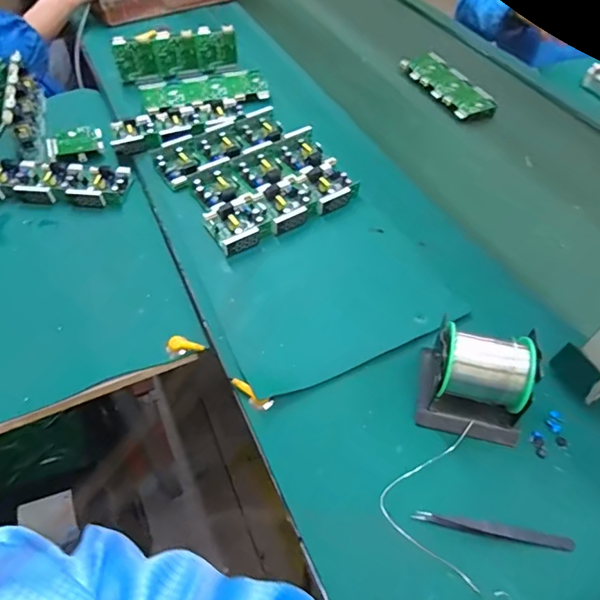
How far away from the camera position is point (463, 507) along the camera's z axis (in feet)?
1.288

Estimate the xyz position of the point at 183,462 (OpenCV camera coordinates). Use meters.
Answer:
(-0.289, 0.402, 1.146)

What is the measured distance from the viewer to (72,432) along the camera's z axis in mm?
1010

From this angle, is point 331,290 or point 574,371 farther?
point 331,290

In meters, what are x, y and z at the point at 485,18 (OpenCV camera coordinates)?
(0.397, -0.604, 0.994)

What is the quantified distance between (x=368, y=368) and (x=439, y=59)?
66.0cm

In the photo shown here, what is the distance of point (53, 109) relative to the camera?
2.549ft

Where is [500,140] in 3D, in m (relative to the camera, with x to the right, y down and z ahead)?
(0.320, -0.255, 0.739)

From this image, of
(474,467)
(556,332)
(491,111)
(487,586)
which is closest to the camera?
(487,586)

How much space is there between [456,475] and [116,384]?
34.5 cm

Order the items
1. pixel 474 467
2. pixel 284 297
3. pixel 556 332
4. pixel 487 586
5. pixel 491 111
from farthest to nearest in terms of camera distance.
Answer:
pixel 491 111 → pixel 284 297 → pixel 556 332 → pixel 474 467 → pixel 487 586

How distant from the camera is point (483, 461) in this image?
16.45 inches

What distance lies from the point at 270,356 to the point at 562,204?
481 millimetres

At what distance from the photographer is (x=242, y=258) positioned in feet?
1.845

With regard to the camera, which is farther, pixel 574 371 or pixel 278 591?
pixel 574 371

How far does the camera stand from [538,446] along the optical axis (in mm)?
430

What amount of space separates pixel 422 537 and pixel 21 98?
30.57 inches

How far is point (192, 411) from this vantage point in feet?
3.980

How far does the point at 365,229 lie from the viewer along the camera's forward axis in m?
0.600

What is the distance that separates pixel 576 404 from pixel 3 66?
87.9 cm

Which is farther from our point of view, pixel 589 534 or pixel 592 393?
pixel 592 393

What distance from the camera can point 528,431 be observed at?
43.8 centimetres

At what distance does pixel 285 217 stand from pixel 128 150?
281 mm
